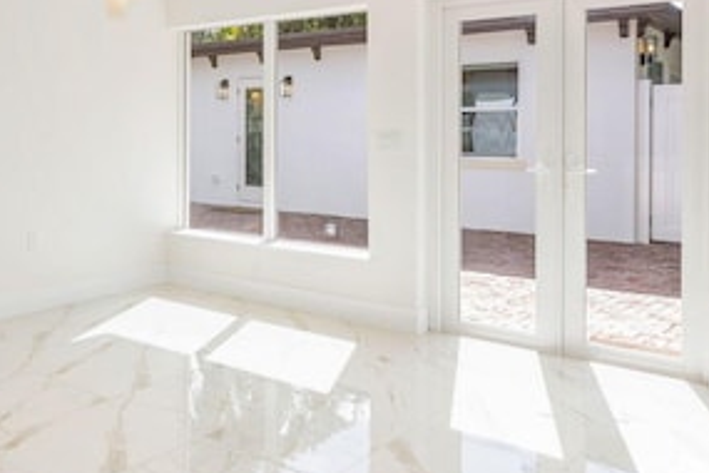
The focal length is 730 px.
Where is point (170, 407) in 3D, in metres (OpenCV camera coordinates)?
(-0.89, 0.80, 3.62)

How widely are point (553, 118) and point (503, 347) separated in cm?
143

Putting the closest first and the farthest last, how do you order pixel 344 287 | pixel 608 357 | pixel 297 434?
pixel 297 434, pixel 608 357, pixel 344 287

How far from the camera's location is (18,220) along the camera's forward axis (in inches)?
198

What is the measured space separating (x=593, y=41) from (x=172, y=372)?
10.0ft

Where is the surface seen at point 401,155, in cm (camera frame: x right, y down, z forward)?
(30, -55, 483)

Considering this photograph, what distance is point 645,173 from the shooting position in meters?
4.24

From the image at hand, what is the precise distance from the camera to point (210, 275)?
5874 millimetres

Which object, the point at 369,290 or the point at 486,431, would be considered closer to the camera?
the point at 486,431

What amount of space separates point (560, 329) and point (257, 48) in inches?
186

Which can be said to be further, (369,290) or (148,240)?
(148,240)

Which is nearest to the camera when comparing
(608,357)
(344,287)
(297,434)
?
(297,434)

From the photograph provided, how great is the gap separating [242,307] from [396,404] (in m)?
2.01

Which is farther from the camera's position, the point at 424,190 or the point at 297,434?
the point at 424,190

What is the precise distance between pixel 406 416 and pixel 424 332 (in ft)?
4.57

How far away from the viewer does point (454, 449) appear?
327cm

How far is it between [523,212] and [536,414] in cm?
138

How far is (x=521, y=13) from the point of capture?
174 inches

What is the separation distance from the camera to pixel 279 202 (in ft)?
19.1

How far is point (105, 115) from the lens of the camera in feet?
18.0

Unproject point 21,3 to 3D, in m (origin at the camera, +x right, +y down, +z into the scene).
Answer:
(-2.32, -1.61, 4.78)

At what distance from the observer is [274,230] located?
5.77m

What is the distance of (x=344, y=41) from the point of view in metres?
6.99
